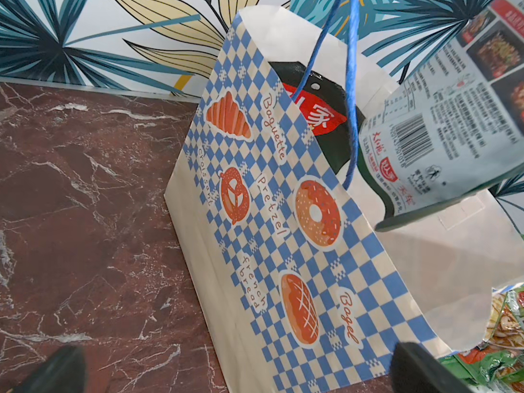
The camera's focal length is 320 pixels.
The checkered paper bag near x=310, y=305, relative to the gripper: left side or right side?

right

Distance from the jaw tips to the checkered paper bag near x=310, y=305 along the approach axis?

11.3 cm

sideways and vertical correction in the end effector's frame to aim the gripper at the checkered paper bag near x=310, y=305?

5.5 cm to the right, 10.6 cm down

